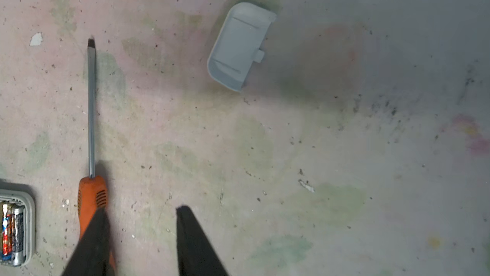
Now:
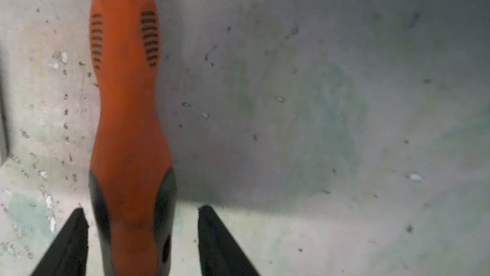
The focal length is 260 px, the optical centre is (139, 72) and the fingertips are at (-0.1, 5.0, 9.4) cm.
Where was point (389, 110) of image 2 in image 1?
[221, 240]
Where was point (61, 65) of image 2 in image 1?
[66, 205]
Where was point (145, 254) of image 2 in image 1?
out of view
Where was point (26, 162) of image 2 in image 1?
[43, 257]
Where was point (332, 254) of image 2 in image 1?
out of view
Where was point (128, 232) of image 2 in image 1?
out of view
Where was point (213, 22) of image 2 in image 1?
[134, 190]
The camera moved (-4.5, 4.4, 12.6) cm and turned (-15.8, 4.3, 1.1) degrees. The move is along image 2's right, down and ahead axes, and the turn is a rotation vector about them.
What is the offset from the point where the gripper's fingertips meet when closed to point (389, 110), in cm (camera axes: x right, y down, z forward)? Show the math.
Same point in image 1: (221, 240)
Lens distortion: small
Without the rotation = (221, 240) rotated by (15.8, -4.3, -1.1) degrees = (194, 149)
Parallax in x = 194 - 389 = -195 px
Pixels from centre = 194 - 139 = 55 px
Depth = (focal length * move right - pixels from centre * move ahead) / parallax = (260 * (-4.5) - 55 * 12.6) / (-195) = (-1170 - 693) / (-195) = -1863 / (-195) = 9.6 cm
Right of the camera = (x - centre x) * depth / focal length = (389 - 139) * 9.6 / 260 = 9.2 cm
Down from the camera = (y - centre y) * depth / focal length = (110 - 72) * 9.6 / 260 = 1.4 cm
Offset = (right, down, depth) - fingertips = (9.2, 1.4, 9.6) - (-0.1, 5.0, 9.4) = (9.3, -3.6, 0.2) cm
Between the fingers? no
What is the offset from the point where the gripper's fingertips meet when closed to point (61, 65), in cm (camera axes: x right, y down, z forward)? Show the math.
Same point in image 1: (66, 205)
Lens distortion: small, but non-square pixels can throw off triangulation
Depth by eye ≈ 10.0 cm
Right of the camera = (x - centre x) * depth / focal length = (61 - 139) * 10.0 / 260 = -3.0 cm
Down from the camera = (y - centre y) * depth / focal length = (65 - 72) * 10.0 / 260 = -0.3 cm
Offset = (right, down, depth) - fingertips = (-3.0, -0.3, 10.0) - (-0.1, 5.0, 9.4) = (-2.9, -5.3, 0.6) cm
Between the fingers? no
